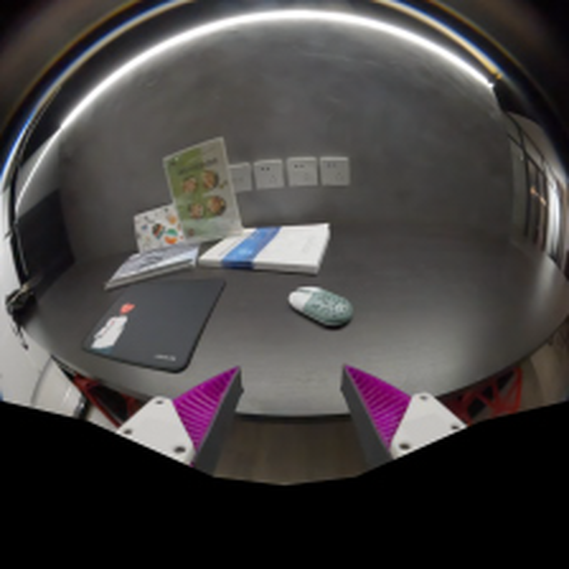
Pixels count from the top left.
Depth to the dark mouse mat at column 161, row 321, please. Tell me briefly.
Roughly 14.1 inches.

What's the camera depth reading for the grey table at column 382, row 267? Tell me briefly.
Its depth is about 18.2 inches.

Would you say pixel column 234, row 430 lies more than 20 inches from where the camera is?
Yes

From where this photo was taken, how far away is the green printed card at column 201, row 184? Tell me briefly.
Depth: 23.0 inches.

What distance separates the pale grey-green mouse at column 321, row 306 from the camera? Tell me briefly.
Approximately 13.1 inches.

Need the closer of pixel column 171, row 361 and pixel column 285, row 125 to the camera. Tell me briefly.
Pixel column 171, row 361, I think.

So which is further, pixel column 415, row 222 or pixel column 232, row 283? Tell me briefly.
I think pixel column 415, row 222.

